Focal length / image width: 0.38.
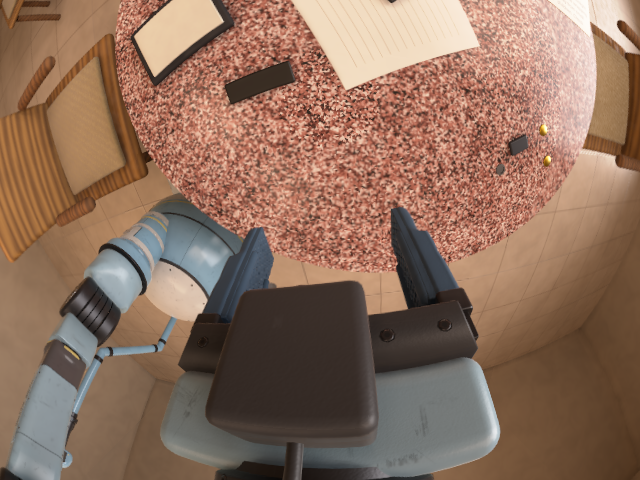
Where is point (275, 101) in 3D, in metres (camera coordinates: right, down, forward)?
(-0.081, -0.253, 0.387)

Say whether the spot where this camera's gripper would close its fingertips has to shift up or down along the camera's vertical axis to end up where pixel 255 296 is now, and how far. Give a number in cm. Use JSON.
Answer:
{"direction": "down", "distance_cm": 1.7}

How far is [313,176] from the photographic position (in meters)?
0.469

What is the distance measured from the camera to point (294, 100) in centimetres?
38.6

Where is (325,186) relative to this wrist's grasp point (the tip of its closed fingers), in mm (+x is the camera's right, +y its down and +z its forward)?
(6, -105, 322)

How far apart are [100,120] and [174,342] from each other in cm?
258.2

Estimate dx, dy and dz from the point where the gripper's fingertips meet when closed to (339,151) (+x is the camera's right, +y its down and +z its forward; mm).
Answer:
(32, -166, 281)

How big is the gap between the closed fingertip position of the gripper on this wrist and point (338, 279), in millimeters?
1488

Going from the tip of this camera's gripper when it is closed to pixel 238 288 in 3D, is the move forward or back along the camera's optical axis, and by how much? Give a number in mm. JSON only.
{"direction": "back", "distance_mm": 49}

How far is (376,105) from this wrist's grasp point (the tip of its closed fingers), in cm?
34.6

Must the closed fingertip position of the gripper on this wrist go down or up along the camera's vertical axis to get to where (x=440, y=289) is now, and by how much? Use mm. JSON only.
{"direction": "down", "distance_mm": 22}

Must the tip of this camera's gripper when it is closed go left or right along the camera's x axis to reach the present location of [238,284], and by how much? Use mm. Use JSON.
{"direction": "left", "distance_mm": 45}

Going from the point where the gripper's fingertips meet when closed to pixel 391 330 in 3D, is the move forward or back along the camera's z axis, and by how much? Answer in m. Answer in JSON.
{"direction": "back", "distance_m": 0.093}

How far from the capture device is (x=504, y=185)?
1.474 ft

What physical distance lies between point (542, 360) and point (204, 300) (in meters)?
4.506

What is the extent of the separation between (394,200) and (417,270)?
422mm

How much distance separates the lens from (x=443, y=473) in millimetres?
1619

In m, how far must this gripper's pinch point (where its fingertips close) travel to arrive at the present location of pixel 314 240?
0.396

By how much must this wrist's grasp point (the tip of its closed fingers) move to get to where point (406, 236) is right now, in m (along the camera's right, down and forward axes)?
(0.039, 0.001, -0.040)

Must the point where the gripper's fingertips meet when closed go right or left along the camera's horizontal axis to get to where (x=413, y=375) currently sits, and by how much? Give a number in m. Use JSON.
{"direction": "right", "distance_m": 0.018}
